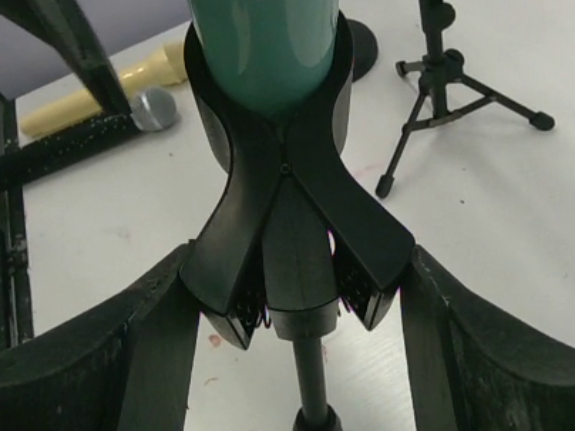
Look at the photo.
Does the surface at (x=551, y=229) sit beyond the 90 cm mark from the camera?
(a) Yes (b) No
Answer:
(b) No
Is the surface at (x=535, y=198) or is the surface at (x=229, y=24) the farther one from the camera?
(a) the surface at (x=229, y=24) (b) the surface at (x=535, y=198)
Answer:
(b) the surface at (x=535, y=198)
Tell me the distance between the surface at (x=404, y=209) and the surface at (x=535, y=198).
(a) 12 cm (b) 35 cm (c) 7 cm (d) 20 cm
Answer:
(a) 12 cm
